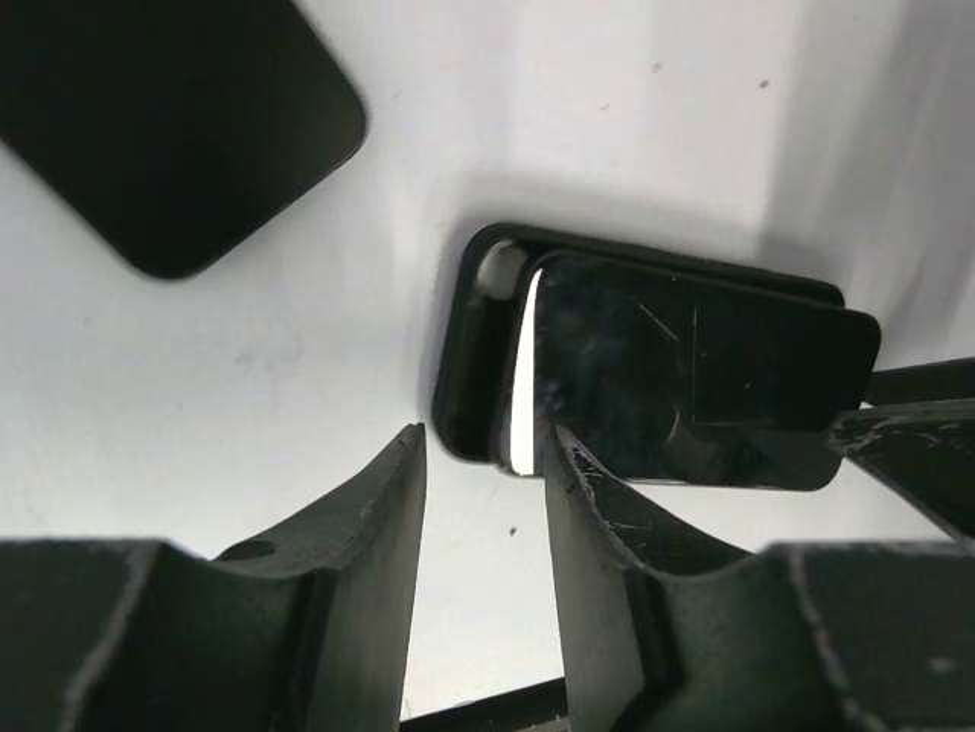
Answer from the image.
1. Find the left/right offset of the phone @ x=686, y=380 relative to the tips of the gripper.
Close to 6.5 cm to the right.
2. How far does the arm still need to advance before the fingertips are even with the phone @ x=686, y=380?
Still 3.8 cm.
